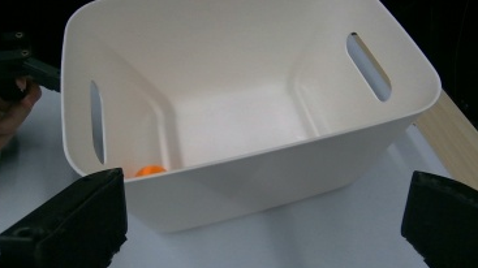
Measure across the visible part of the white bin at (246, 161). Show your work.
Real size: about 23.5 cm
Opposite edges: (61, 115), (418, 115)
Size in the image = 418 - 61 = 357 px
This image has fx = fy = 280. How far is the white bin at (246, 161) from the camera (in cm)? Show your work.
Distance from the camera = focal length * real size / size in the image = 280 * 23.5 / 357 = 18.4 cm
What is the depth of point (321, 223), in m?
0.30
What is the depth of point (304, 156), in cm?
19.3
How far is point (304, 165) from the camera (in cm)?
21.1
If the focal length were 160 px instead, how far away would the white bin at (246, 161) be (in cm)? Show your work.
Distance from the camera = focal length * real size / size in the image = 160 * 23.5 / 357 = 10.5 cm
